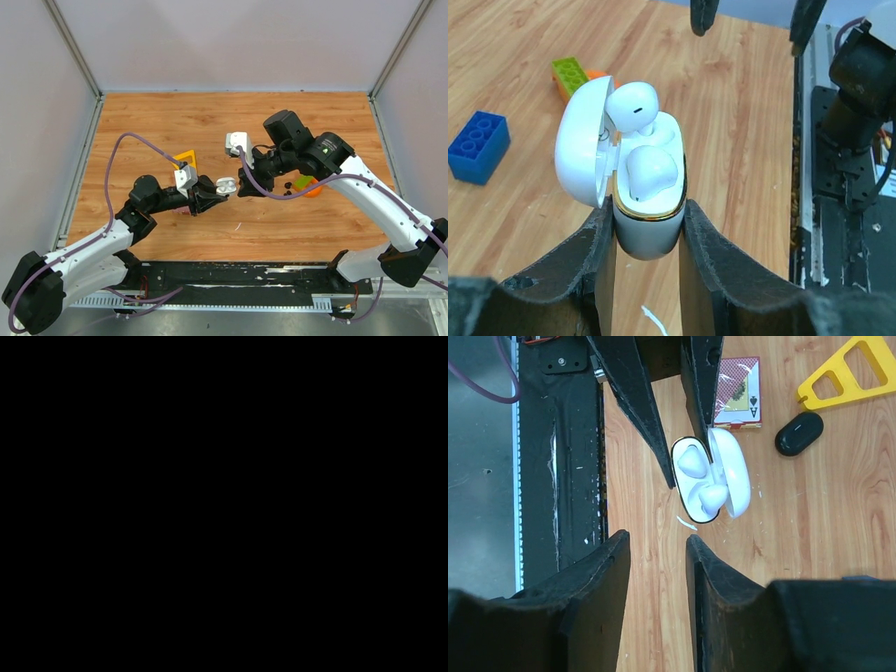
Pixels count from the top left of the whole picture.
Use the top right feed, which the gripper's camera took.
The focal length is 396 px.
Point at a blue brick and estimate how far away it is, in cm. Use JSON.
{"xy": [477, 147], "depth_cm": 38.7}
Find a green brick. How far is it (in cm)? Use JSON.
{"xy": [571, 76], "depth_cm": 47.9}
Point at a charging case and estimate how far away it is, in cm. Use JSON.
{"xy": [649, 227], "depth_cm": 11.1}
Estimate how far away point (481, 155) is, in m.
0.374
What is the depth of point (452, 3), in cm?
62.0
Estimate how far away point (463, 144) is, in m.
0.376
